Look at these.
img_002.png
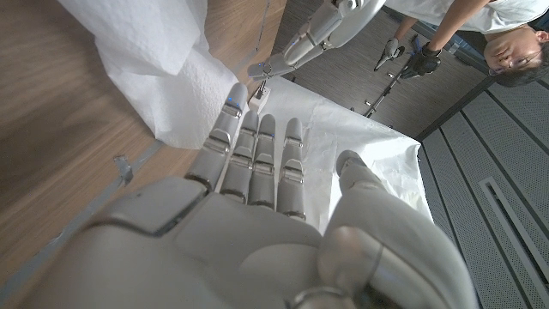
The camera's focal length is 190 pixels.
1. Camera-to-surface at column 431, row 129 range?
Roughly 6.1 feet
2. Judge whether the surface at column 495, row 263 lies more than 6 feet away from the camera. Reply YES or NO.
NO
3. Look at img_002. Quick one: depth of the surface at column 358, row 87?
Roughly 5.6 feet
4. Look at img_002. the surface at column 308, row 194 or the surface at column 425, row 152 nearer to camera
The surface at column 308, row 194
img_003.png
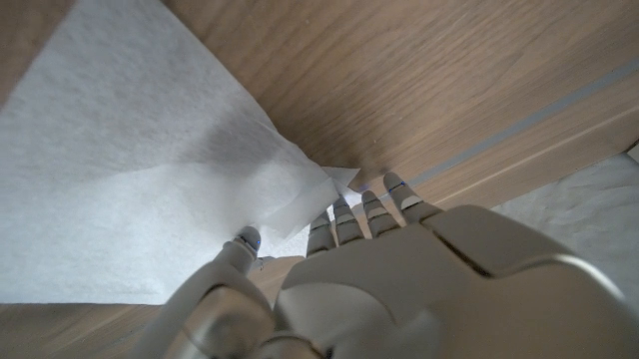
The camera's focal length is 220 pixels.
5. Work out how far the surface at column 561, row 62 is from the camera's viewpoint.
Roughly 0.5 feet
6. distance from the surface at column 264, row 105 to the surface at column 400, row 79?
Roughly 0.3 feet
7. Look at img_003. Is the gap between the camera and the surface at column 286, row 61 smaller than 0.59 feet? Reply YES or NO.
YES
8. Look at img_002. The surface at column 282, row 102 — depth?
Roughly 2.6 feet
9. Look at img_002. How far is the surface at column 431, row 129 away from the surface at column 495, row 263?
Roughly 3.9 feet
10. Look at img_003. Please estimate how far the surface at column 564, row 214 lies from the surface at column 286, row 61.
Roughly 1.6 feet
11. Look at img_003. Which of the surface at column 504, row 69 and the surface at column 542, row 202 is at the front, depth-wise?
The surface at column 504, row 69
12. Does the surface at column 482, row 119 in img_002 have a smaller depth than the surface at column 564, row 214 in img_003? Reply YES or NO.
NO
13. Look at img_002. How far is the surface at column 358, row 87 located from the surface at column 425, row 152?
Roughly 2.9 feet
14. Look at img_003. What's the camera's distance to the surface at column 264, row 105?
Roughly 0.4 feet
